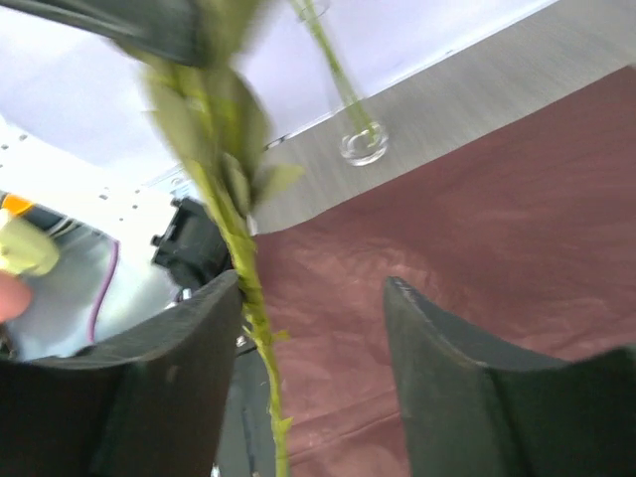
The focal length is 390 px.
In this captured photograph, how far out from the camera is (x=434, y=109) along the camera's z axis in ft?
1.849

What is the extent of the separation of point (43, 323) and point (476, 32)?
2.825 ft

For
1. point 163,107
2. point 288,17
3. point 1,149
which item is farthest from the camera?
point 288,17

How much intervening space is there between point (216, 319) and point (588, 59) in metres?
0.614

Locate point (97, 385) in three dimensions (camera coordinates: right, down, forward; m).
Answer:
(-0.030, 0.020, 0.052)

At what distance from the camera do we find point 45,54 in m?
0.552

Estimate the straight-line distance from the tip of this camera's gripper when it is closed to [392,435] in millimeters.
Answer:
272

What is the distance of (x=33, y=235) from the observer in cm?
70.7

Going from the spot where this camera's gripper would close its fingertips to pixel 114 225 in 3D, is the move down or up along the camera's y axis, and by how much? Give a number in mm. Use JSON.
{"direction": "up", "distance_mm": 32}

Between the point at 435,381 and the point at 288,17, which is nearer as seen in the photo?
the point at 435,381

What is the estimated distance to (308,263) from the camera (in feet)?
1.627

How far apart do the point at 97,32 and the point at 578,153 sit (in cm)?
49.1

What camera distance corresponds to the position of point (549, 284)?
1.230 feet

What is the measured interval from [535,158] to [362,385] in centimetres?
32.7

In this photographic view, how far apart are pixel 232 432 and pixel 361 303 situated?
19.7cm

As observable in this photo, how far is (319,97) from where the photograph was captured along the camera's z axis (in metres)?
0.680

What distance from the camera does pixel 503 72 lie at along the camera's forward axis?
553mm

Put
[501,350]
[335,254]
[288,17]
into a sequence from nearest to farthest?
1. [501,350]
2. [335,254]
3. [288,17]

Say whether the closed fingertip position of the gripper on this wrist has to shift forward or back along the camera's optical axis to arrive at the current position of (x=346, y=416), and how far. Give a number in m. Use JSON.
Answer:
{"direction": "forward", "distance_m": 0.231}

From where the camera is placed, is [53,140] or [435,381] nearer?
[435,381]

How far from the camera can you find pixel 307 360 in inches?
16.74

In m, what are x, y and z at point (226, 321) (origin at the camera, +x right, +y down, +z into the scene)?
(-0.029, 0.026, 0.121)

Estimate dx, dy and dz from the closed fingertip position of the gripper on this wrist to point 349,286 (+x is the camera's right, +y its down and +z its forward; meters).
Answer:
(0.037, 0.038, 0.307)

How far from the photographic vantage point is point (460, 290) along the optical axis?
1.328 ft

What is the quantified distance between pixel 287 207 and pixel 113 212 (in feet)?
0.795

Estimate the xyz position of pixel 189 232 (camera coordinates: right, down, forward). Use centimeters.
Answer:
(-13.8, -0.7, 41.2)

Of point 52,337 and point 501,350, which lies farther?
point 52,337
